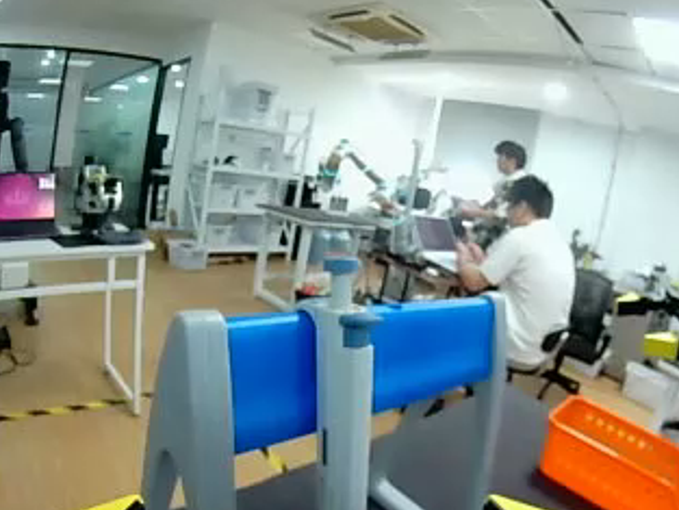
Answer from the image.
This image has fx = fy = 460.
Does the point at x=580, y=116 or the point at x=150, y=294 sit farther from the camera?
point at x=580, y=116
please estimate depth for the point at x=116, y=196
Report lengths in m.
1.65
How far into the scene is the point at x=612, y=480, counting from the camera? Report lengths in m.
0.50
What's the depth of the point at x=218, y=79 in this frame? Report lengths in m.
4.53
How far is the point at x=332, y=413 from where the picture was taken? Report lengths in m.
0.23
